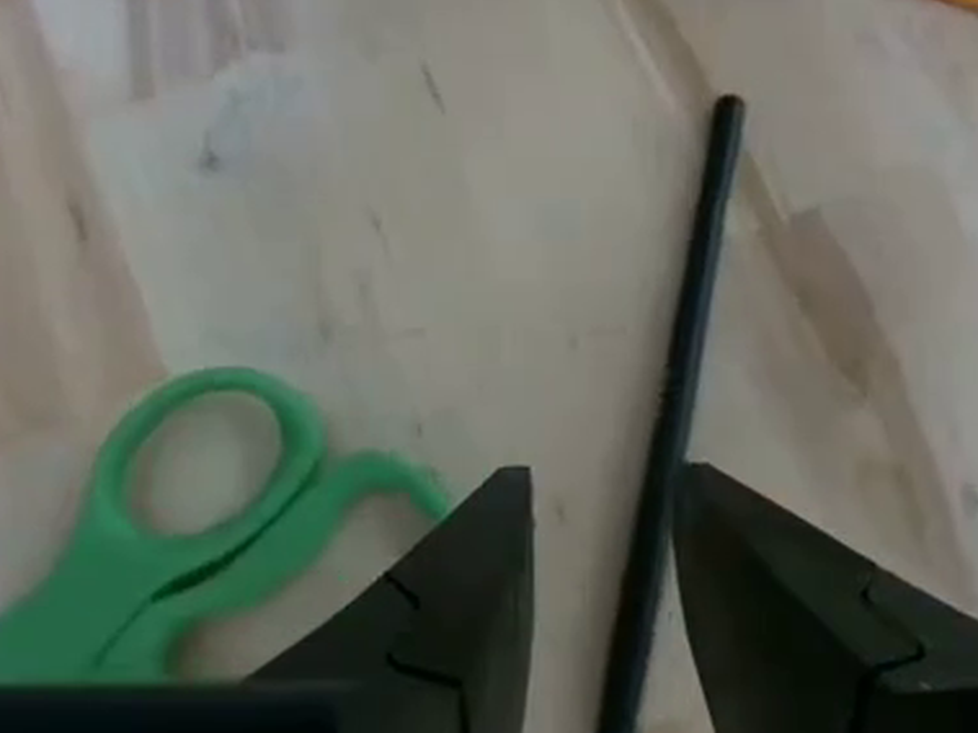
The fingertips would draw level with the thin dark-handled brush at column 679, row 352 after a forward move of 33 mm.
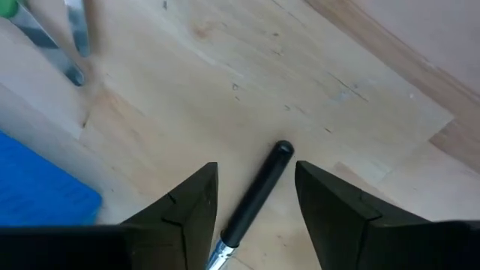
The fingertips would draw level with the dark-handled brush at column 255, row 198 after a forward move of 8 mm.
